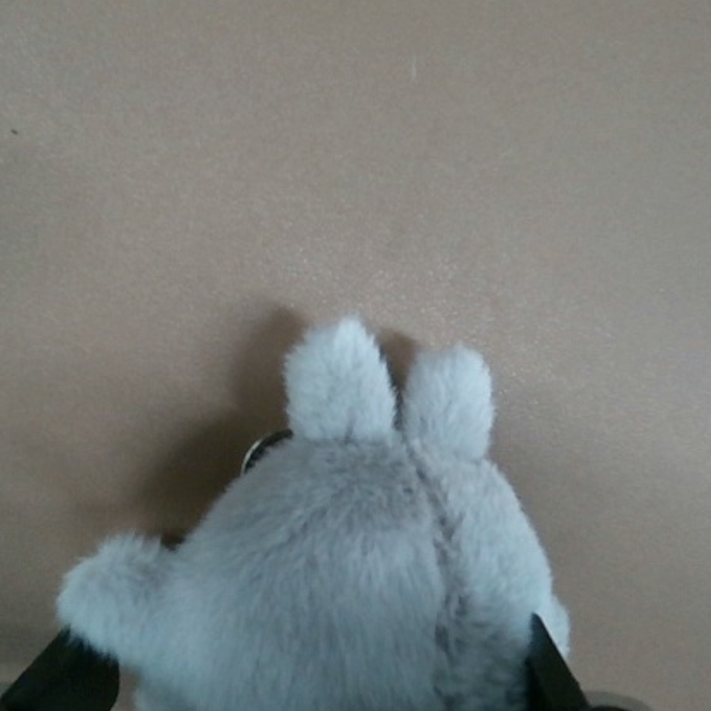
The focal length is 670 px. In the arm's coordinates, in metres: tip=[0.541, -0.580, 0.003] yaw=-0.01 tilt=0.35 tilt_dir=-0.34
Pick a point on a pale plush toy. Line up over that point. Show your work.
Pale plush toy: pixel (328, 644)
Spot straight below the gripper: (308, 650)
Gap right in the image ≈ -0.006 m (measured parallel to the ground, though from here the point appears right of the landing spot)
Gap up in the image ≈ 0.025 m
Image right, in the arm's axes = (cos(yaw), sin(yaw)) = (cos(-0.01), sin(-0.01)) = (1.000, -0.010)
Image up, in the arm's axes = (-sin(yaw), cos(yaw)) = (0.010, 1.000)
Move = gap right × image right + gap up × image up = -0.006 × (1.000, -0.010) + 0.025 × (0.010, 1.000) = (-0.006, 0.025) m
Goal = tip + move = (0.541, -0.580) + (-0.006, 0.025) = (0.535, -0.555) m
Distance to move = √((-0.006)² + 0.025²) = 0.026 m
Already lined up (within 0.02 m)? 0.026 ≥ 0.02, so no
